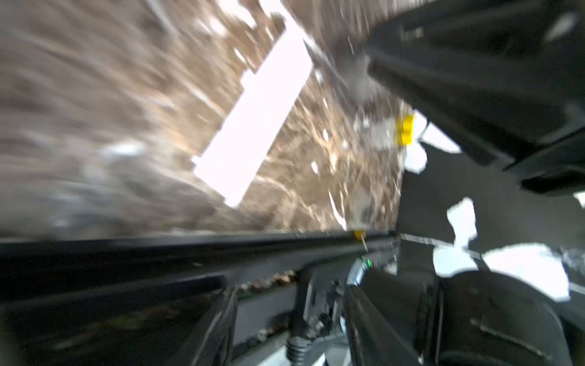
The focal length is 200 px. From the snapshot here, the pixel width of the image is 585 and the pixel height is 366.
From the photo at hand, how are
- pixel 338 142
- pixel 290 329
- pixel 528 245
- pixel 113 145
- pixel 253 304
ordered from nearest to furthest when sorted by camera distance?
pixel 113 145
pixel 253 304
pixel 290 329
pixel 338 142
pixel 528 245

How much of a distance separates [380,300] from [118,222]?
0.206m

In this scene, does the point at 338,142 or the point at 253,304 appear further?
the point at 338,142

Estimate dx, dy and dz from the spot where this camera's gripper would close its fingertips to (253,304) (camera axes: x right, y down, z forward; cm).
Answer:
(-1.9, 1.5, 1.8)

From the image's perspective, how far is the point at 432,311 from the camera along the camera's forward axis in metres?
0.165

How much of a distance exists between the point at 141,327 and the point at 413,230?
1.694 feet

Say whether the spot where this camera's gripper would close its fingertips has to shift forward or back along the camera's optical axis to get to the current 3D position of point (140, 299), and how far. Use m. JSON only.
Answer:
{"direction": "back", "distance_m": 0.026}

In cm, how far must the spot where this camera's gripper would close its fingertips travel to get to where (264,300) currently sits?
3.3

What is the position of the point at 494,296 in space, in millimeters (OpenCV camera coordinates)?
(142, 76, 140)

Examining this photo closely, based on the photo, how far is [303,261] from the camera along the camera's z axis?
150 millimetres

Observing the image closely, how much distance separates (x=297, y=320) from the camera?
0.468ft

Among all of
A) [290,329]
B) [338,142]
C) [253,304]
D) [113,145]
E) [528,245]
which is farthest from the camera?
[528,245]

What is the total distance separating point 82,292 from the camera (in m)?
0.058

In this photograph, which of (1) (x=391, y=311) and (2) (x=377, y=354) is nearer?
(2) (x=377, y=354)

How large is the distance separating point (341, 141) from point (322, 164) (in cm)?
3.7

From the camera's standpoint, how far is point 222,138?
0.089 meters

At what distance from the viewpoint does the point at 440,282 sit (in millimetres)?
182

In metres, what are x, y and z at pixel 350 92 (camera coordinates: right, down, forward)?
(0.057, -0.072, 0.186)

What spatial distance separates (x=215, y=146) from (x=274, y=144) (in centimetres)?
3.7

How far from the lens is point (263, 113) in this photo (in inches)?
4.18

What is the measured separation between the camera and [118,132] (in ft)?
0.202

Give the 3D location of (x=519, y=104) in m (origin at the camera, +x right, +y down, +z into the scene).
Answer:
(0.070, -0.021, 0.062)

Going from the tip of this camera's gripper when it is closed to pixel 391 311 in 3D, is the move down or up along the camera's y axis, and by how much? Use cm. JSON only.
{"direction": "down", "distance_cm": 5.9}

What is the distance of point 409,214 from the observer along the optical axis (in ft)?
1.540

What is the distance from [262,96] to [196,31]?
3.7cm

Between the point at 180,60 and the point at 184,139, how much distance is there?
0.084ft

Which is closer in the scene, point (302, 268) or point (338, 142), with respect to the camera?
point (302, 268)
